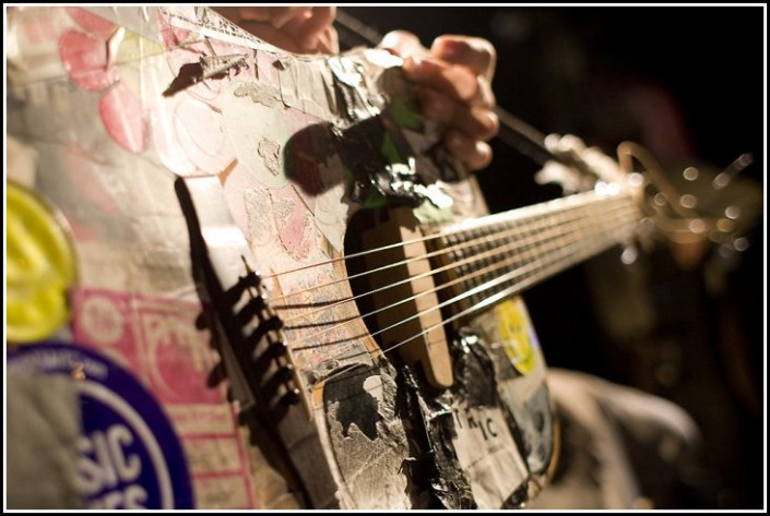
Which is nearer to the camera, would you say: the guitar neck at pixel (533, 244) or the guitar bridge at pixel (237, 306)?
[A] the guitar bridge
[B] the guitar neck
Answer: A
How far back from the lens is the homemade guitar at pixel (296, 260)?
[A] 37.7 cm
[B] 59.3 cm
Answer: B
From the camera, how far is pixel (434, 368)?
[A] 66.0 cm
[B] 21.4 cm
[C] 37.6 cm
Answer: A
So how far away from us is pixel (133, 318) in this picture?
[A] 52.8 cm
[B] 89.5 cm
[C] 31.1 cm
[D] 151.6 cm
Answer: A
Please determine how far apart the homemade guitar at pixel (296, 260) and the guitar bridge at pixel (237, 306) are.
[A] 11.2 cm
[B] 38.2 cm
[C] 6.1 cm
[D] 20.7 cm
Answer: C
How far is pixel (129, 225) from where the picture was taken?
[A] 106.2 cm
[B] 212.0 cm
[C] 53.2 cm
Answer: C
